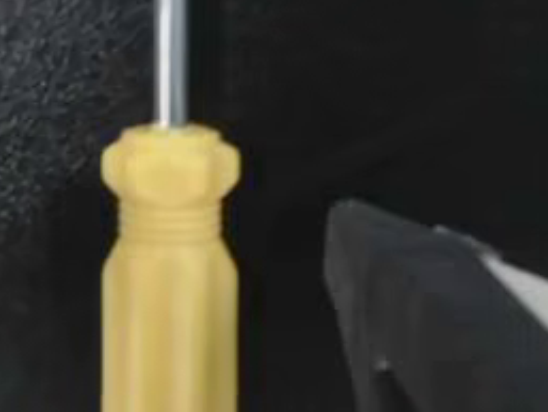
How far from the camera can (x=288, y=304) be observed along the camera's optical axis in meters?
0.186

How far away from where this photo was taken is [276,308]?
0.612 ft

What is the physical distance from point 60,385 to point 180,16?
0.178 feet

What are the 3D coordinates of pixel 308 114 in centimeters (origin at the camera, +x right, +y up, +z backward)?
(0.4, 1.2, -18.2)

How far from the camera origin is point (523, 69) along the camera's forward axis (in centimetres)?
18.1

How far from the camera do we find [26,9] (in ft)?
0.585

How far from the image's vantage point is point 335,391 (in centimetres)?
18.8

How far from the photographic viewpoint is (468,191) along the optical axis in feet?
0.604

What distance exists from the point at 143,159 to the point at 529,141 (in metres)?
0.059

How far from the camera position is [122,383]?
15.2cm

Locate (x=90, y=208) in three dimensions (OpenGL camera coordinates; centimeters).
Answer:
(-2.5, 0.0, -18.3)

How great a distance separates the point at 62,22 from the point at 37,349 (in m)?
0.045

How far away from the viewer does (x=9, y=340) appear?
0.613ft

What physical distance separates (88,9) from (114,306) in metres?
0.045

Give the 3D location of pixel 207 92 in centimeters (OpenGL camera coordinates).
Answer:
(-0.9, 1.5, -18.1)

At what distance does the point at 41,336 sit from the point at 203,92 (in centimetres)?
4.1

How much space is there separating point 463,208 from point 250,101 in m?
0.032

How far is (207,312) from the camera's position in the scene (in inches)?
5.98
